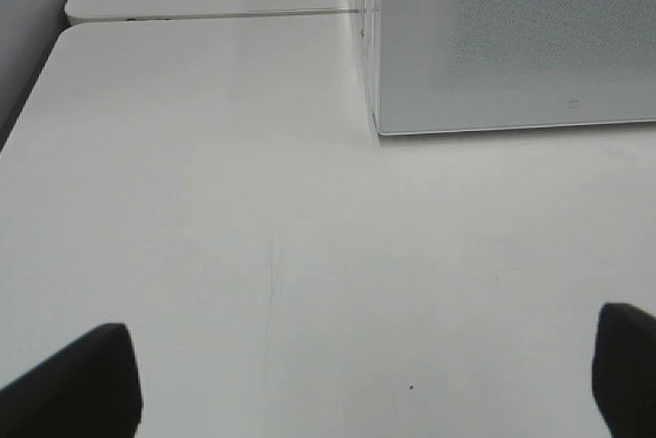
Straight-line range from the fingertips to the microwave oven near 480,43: 39.4 cm.
